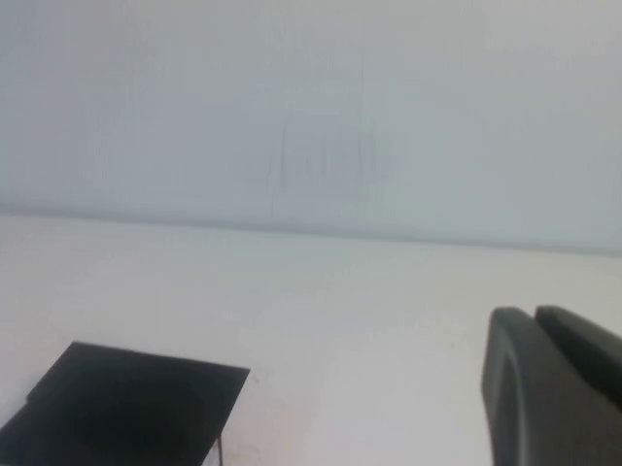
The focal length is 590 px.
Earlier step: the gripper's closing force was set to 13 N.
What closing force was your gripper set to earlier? 13 N
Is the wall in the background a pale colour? Yes, pale bluish-grey.
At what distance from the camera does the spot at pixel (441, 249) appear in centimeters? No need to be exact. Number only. 78
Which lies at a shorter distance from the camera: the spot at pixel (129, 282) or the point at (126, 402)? point at (126, 402)
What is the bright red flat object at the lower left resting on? It's black, not red, and it's over a white surface.
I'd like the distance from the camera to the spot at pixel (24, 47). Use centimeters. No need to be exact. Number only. 72
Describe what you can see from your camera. A plain white surface stretches across the view, with a pale bluish-grey wall behind it. A flat-topped black object is at the lower left, and a dark, rounded shape is at the lower right edge. The rest of the surface looks empty.
